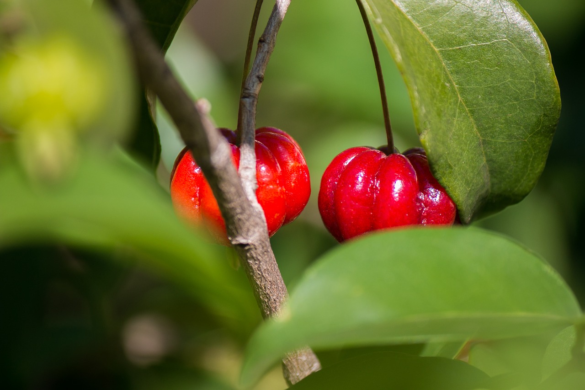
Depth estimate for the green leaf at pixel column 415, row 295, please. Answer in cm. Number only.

12.1

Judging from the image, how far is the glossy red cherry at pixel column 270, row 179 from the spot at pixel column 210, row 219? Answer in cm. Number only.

1.3

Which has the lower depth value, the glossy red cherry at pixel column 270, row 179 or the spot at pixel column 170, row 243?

spot at pixel column 170, row 243

